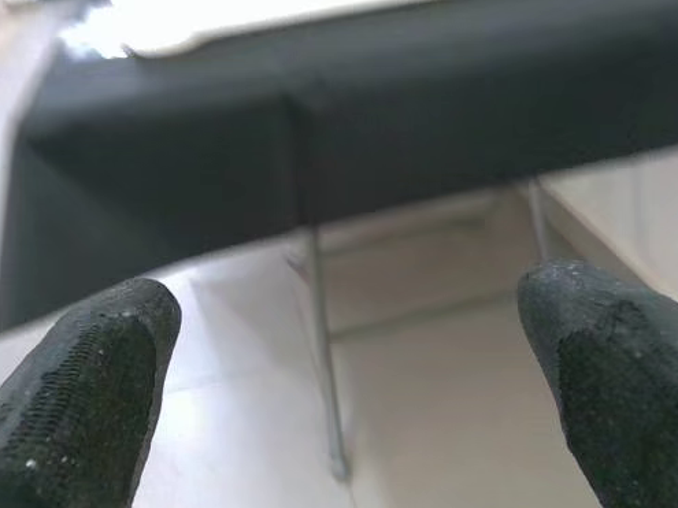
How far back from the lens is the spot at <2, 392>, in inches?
Approximately 2.6 in.
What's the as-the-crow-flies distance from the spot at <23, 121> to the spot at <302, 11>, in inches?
7.9 in or so.
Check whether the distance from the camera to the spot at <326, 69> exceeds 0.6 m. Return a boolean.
False
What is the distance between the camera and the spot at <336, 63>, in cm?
Somewhere near 33.8 cm.
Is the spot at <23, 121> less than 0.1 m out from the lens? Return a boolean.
False
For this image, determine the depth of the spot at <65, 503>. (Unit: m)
0.060 m from the camera.
